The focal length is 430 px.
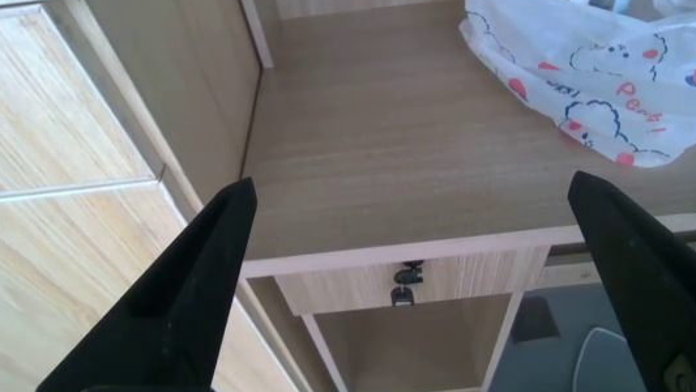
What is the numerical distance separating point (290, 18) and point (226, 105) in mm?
286

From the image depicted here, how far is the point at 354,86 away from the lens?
54.1cm

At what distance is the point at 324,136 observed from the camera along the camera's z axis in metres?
0.490

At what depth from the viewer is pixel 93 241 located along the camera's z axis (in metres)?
0.363

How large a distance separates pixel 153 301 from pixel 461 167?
1.267ft

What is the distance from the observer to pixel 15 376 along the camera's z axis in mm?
551

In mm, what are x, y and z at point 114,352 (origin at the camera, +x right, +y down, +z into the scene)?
(-41, 27, 76)

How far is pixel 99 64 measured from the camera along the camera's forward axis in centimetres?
25.9

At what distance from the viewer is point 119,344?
7.7cm

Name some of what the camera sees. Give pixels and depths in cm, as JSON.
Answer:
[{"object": "drawer knob", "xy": [402, 278], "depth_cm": 42.1}]

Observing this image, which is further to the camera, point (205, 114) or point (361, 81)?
point (361, 81)

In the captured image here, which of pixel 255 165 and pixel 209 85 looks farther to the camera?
pixel 255 165

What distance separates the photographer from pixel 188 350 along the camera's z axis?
0.087m

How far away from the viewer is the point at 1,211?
332 millimetres

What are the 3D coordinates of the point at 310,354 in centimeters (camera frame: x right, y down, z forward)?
(-5.9, 25.5, 68.4)

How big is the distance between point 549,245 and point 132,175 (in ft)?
1.175

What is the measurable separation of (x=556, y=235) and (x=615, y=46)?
0.563 feet

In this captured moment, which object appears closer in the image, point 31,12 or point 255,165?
point 31,12
